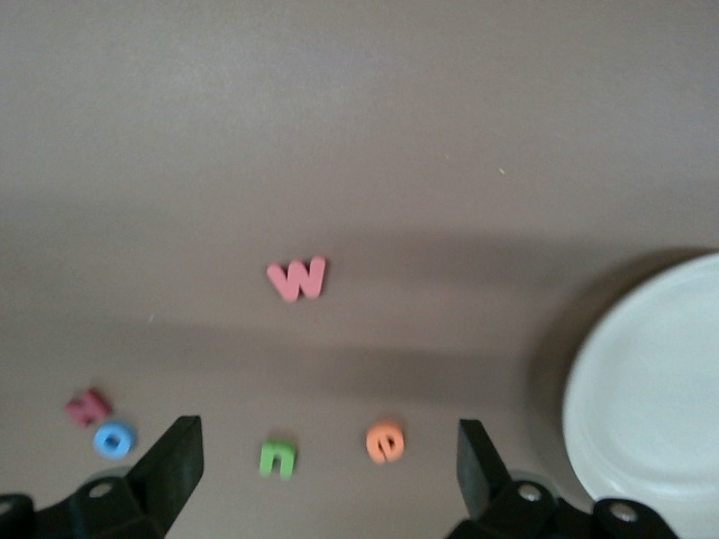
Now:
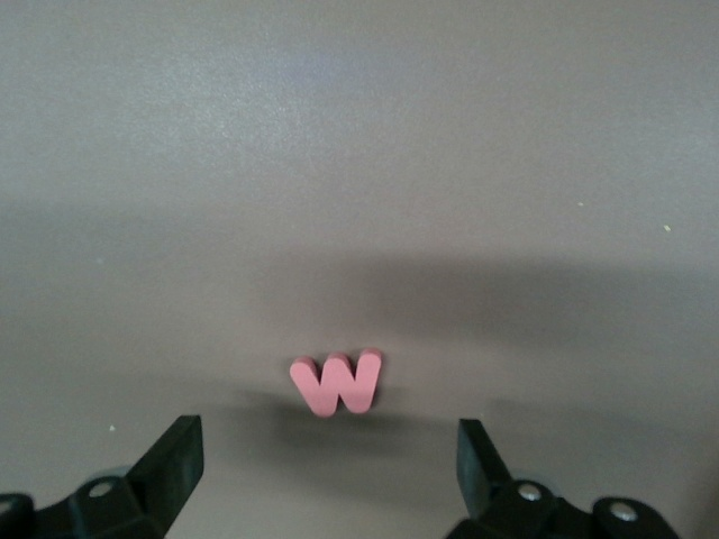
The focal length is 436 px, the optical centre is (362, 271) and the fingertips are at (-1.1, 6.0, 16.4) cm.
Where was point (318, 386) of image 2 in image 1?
[285, 282]
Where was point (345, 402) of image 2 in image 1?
[303, 291]
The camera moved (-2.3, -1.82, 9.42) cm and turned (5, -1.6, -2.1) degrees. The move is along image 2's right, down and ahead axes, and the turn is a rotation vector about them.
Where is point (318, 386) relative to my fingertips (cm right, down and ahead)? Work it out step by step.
Match in image 1: (285, 282)
Lens distortion: small
Without the rotation = (285, 282) rotated by (-5, 1.6, 2.1) degrees = (296, 317)
Disparity in y = 317 - 386 = -69 px
Pixels from centre = 317 - 271 = 46 px
Depth = (focal length × move down - pixels from centre × move ahead) / disparity = (436 × (-1.82) - 46 × 9.42) / (-69) = (-793.52 - 433.32) / (-69) = -1226.84 / (-69) = 17.8 cm
Right of the camera = (x - centre x) × depth / focal length = (318 - 362) × 17.8 / 436 = -1.8 cm
Down from the camera = (y - centre y) × depth / focal length = (386 - 271) × 17.8 / 436 = 4.7 cm
From the fingertips = (right, down, depth) - fingertips = (-1.8, 4.7, 17.8) - (-1.1, 6.0, 16.4) = (-0.7, -1.3, 1.4) cm
Between the fingers? no
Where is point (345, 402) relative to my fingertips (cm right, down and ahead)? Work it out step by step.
Match in image 1: (303, 291)
Lens distortion: small
Without the rotation = (303, 291) rotated by (-5, 1.6, 2.1) degrees = (314, 327)
Disparity in y = 327 - 402 = -75 px
Pixels from centre = 327 - 271 = 56 px
Depth = (focal length × move down - pixels from centre × move ahead) / disparity = (436 × (-1.82) - 56 × 9.42) / (-75) = (-793.52 - 527.52) / (-75) = -1321.04 / (-75) = 17.6 cm
Right of the camera = (x - centre x) × depth / focal length = (345 - 362) × 17.6 / 436 = -0.7 cm
Down from the camera = (y - centre y) × depth / focal length = (402 - 271) × 17.6 / 436 = 5.3 cm
From the fingertips = (right, down, depth) - fingertips = (-0.7, 5.3, 17.6) - (-1.1, 6.0, 16.4) = (0.4, -0.7, 1.2) cm
Between the fingers? maybe
